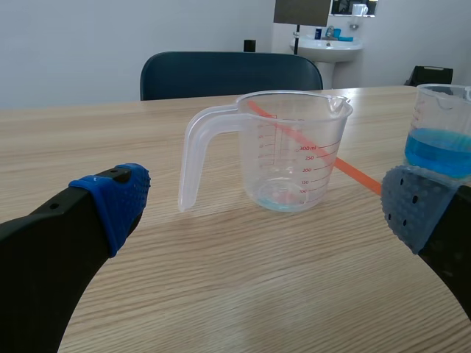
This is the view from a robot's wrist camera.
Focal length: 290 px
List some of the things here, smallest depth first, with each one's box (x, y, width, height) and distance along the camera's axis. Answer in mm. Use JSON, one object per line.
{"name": "clear plastic measuring cup", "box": [179, 91, 174, 121], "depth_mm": 203}
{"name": "clear plastic measuring cup", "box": [405, 85, 66, 93], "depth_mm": 303}
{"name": "dark blue chair", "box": [141, 51, 182, 50], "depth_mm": 641}
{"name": "white sink", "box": [298, 36, 65, 53], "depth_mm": 2103}
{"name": "metal faucet", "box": [322, 26, 16, 14], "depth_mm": 2275}

